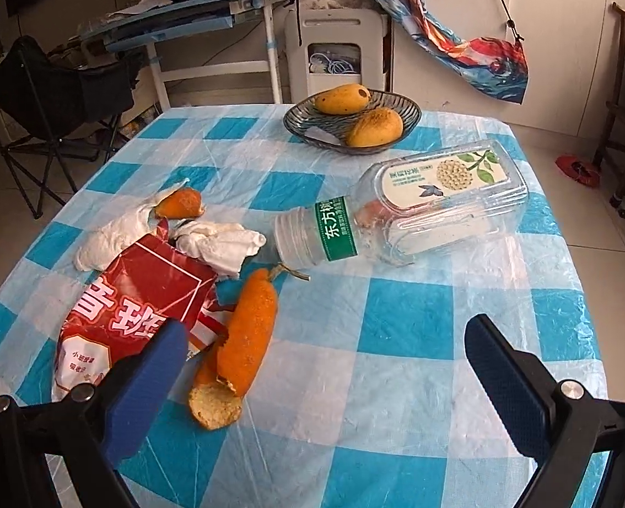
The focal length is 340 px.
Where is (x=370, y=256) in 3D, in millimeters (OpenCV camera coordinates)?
(40, 2, 235)

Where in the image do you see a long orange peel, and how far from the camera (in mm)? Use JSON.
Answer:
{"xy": [243, 336], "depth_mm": 172}

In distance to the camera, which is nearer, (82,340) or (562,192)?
(82,340)

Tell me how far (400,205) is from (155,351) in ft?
0.483

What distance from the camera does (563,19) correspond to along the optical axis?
2.301 ft

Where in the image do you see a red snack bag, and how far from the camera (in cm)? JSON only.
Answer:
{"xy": [133, 313], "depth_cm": 18.3}

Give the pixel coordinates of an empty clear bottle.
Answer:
(413, 208)

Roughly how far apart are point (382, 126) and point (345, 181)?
0.230 ft

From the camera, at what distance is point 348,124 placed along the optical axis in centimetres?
37.1

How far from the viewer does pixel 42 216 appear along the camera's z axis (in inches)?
41.43

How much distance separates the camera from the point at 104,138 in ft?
4.277

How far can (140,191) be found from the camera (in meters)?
0.318

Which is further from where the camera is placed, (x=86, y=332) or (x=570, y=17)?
(x=570, y=17)

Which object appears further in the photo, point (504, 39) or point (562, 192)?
point (562, 192)

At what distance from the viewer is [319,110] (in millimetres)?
384

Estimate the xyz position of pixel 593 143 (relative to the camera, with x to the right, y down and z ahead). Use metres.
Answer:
(1.151, -0.427, 0.974)

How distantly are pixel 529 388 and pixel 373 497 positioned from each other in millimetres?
103

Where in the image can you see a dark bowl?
[308, 131]

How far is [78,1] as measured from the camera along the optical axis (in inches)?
46.51

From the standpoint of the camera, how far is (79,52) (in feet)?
3.605

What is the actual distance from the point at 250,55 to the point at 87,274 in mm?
1358
